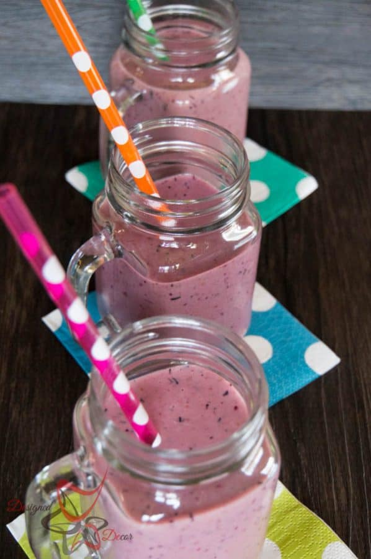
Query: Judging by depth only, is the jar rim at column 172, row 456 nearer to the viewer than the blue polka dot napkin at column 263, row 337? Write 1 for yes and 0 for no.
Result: 1
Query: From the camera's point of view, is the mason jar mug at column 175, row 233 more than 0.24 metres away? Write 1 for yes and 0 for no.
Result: 1
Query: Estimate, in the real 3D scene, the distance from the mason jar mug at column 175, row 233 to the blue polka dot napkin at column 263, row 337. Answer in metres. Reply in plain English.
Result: The distance from the mason jar mug at column 175, row 233 to the blue polka dot napkin at column 263, row 337 is 0.108 metres.
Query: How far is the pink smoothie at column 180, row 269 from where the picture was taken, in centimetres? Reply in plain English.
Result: The pink smoothie at column 180, row 269 sits 59.5 centimetres from the camera.
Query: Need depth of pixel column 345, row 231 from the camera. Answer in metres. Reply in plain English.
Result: The distance from the camera to pixel column 345, row 231 is 0.750 metres.
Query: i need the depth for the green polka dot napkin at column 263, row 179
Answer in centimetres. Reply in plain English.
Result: From the viewpoint of this photo, the green polka dot napkin at column 263, row 179 is 78.2 centimetres away.
